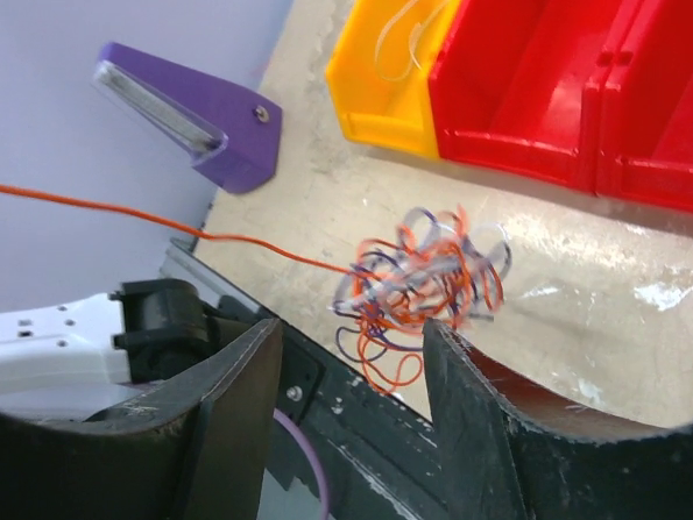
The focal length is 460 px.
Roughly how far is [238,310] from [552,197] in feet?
1.166

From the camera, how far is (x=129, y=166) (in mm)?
626

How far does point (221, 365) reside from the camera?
100mm

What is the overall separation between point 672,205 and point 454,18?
18.6 centimetres

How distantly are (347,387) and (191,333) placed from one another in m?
0.140

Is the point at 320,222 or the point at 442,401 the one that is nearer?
the point at 442,401

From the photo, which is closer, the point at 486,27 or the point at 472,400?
the point at 472,400

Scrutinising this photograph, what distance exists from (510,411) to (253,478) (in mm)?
67

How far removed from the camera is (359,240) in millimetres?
437

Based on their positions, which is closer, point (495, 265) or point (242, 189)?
point (495, 265)

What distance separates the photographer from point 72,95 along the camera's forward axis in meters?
0.563

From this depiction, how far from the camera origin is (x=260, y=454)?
11.6 centimetres

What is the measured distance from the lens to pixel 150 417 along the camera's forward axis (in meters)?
0.070

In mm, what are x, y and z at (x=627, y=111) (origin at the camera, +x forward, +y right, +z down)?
(236, 146, -78)

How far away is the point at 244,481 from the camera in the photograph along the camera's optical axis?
0.327ft

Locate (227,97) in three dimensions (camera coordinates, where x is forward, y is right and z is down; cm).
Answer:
(53.5, -13.7, -18.8)

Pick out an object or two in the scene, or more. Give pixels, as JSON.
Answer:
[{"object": "white wire", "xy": [380, 44]}]

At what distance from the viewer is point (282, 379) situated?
44.3 cm
